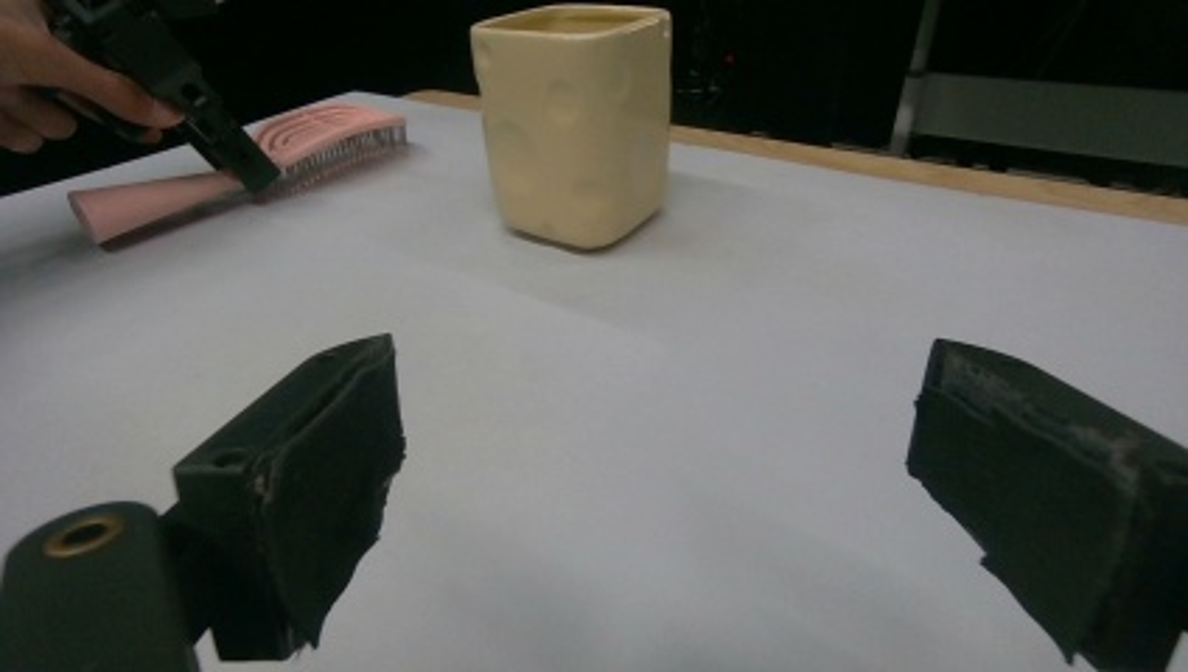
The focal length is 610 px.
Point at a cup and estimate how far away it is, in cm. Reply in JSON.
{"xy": [572, 119], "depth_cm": 28.5}
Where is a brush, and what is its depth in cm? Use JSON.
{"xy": [332, 130], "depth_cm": 43.5}
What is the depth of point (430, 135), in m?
0.51
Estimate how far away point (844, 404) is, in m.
0.23
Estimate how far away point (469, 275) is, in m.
0.32
